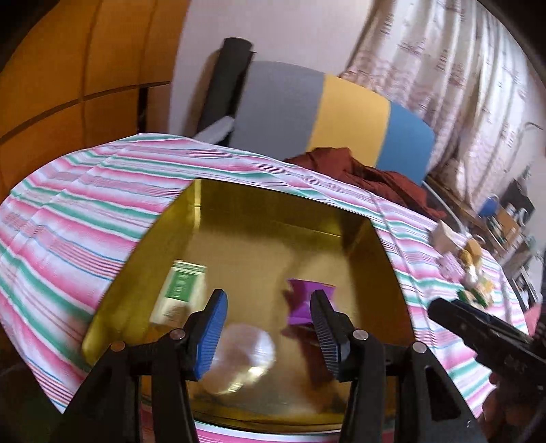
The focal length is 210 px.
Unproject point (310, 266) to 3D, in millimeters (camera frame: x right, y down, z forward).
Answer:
(54, 36, 266)

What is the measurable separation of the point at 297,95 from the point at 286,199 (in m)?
0.81

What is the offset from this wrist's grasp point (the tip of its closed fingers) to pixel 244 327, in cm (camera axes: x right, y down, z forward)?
(-1.7, 3.0, 1.2)

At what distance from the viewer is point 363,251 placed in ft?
0.95

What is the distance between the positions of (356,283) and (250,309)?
5.77 inches

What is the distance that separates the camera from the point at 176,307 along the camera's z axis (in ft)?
0.49

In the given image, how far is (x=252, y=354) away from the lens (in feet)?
0.42

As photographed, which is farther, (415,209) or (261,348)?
(415,209)

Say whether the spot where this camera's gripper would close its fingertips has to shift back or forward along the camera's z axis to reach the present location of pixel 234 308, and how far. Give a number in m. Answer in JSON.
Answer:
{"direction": "forward", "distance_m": 0.069}

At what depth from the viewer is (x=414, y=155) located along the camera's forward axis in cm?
90.7

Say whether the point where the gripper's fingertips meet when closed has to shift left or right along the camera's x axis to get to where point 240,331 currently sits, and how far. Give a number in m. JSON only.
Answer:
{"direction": "left", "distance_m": 0.020}

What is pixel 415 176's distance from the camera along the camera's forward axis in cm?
96.6

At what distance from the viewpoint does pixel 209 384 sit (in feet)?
0.38

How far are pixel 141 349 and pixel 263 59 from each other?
51.15 inches

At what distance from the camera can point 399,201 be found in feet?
2.00

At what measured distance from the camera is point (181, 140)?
0.49m

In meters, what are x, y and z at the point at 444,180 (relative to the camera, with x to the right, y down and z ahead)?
(1.264, -0.418, 1.066)

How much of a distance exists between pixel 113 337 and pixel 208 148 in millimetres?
460

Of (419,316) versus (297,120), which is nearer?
(419,316)

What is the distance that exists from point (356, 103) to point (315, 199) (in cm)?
79.8

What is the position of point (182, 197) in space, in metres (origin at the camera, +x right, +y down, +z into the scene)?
(-0.108, -0.052, 0.247)

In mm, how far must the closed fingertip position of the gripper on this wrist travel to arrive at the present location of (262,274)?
110

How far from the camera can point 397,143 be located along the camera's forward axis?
883mm

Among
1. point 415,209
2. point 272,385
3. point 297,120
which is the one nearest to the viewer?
point 272,385

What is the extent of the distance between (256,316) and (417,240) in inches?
15.98

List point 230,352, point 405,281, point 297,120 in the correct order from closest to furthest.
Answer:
point 230,352, point 405,281, point 297,120

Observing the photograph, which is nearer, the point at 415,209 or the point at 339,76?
the point at 415,209
